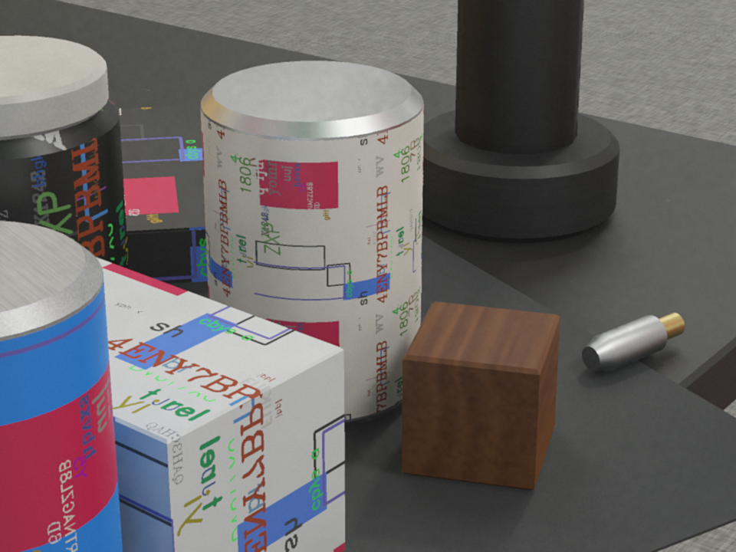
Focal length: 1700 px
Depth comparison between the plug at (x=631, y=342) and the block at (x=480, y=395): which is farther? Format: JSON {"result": "plug"}
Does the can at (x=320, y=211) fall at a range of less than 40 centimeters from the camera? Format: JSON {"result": false}
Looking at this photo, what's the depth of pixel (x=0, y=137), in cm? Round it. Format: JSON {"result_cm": 56}
